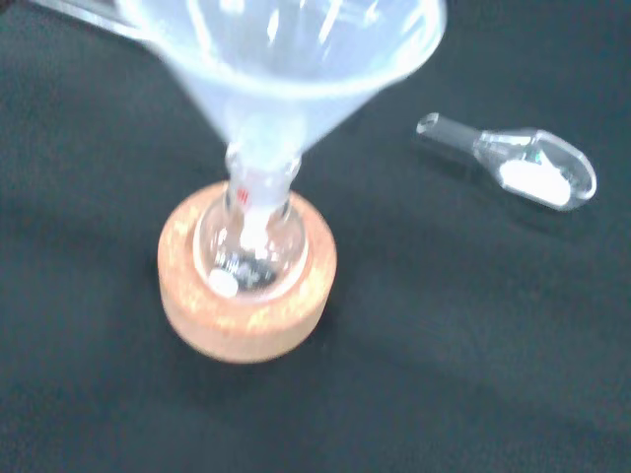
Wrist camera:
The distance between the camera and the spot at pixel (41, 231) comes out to 28.7 centimeters.
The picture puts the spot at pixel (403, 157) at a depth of 35.4 centimeters.
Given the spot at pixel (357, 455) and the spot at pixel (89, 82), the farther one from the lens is the spot at pixel (89, 82).
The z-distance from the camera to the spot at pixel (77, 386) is 25.1 centimeters.
